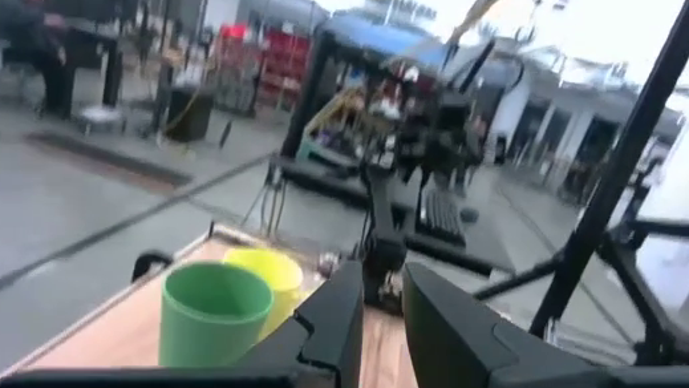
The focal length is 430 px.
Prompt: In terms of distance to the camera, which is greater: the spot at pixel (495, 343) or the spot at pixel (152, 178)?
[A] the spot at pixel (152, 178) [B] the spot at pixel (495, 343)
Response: A

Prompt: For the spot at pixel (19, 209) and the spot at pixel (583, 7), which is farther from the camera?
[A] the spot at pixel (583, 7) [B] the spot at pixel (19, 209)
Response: A

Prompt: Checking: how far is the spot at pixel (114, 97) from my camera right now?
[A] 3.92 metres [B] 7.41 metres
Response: A

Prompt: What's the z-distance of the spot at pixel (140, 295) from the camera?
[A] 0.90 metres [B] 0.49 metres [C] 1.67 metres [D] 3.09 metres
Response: B

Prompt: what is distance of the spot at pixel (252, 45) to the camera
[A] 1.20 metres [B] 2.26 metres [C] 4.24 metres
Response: C

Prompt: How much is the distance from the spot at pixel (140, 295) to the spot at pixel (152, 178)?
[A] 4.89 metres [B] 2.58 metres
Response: B

